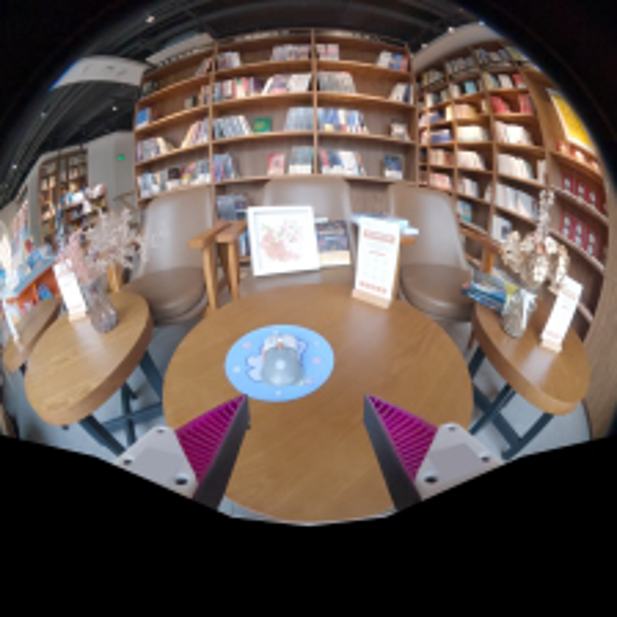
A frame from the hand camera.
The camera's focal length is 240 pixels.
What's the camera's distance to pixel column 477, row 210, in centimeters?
222.8
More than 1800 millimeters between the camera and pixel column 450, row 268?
no
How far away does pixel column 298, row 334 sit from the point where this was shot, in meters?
0.505
